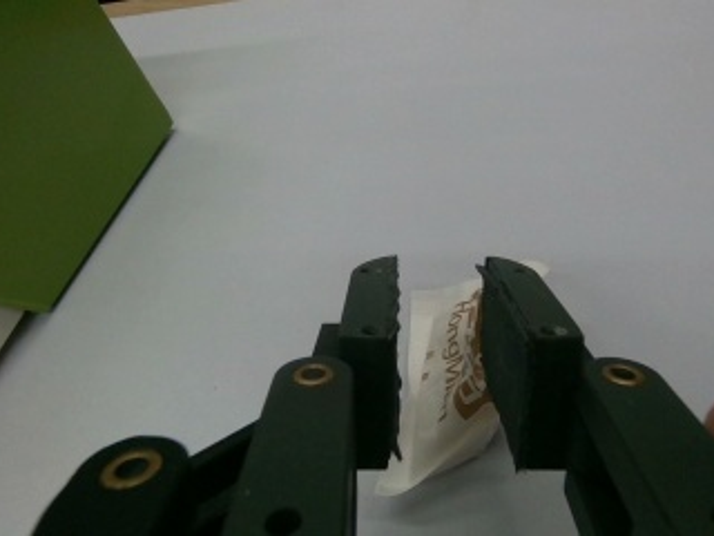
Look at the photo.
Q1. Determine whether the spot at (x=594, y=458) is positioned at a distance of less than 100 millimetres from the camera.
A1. Yes.

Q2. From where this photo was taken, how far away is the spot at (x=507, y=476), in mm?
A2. Approx. 119 millimetres.

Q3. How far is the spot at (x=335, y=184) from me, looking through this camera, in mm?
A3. Approx. 207 millimetres.

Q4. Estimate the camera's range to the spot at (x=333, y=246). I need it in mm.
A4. Approx. 185 millimetres.

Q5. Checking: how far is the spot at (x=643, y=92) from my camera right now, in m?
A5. Approx. 0.195 metres.

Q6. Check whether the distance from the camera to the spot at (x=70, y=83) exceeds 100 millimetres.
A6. Yes.

